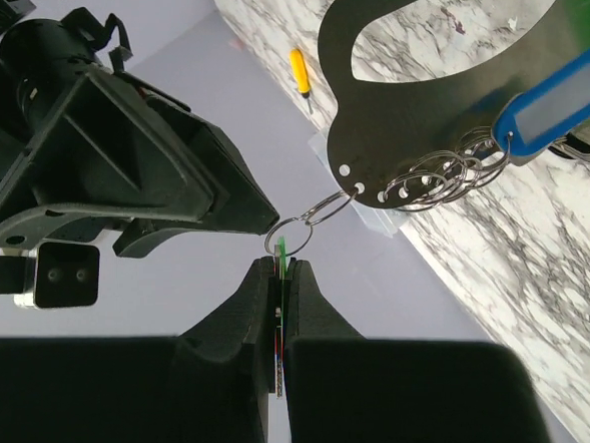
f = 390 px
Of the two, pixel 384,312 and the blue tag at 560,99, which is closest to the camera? blue tag at 560,99
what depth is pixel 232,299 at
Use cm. 10.3
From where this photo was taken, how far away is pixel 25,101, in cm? 22.0
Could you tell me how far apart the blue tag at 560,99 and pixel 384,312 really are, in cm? 62.5
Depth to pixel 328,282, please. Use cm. 73.3
